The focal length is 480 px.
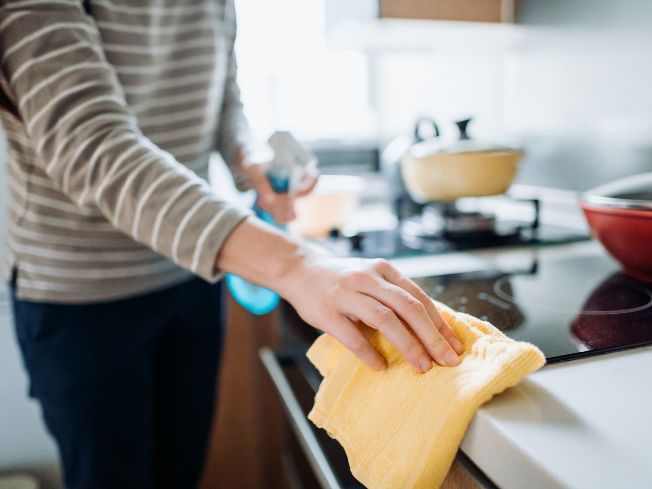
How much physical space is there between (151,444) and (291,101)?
111cm

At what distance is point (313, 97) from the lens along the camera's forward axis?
5.05 feet

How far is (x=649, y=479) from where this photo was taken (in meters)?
0.25

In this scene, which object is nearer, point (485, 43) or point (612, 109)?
point (612, 109)

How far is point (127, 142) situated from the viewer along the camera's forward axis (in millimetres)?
452

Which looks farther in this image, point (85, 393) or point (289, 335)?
point (289, 335)

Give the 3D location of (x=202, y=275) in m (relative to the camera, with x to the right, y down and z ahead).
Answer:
(-0.11, 0.03, 0.44)

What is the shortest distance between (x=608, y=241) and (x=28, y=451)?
1183 millimetres

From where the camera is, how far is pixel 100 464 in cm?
67

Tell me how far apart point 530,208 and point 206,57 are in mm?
809

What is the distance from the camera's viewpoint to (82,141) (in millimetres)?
454

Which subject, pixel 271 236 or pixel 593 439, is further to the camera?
pixel 271 236

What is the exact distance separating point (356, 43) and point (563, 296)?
2.92 feet

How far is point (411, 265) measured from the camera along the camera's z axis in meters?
0.74

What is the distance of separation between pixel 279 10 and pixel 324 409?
4.50ft

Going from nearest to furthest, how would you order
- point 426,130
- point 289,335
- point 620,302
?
point 620,302 → point 289,335 → point 426,130

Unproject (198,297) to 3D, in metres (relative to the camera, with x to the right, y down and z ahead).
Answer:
(-0.21, 0.09, 0.79)

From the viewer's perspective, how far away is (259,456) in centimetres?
122

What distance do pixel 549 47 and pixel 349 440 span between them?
1022 millimetres

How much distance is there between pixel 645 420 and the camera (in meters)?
0.30

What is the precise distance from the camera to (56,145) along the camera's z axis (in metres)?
0.46

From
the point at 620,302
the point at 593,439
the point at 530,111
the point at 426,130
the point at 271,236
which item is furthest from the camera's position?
the point at 426,130

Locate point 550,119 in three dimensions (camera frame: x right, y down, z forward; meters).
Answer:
(0.51, -0.29, 1.08)
